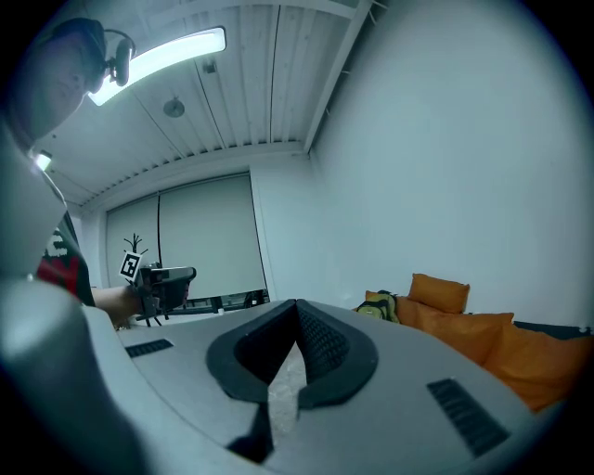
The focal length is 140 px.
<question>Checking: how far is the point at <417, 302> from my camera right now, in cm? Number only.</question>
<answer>62.2</answer>
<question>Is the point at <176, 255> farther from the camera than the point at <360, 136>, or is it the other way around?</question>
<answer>point at <176, 255></answer>
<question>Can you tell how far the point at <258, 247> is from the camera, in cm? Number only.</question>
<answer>189.7</answer>
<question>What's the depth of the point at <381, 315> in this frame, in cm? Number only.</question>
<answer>66.5</answer>
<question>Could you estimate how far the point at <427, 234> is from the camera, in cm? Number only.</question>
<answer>64.8</answer>
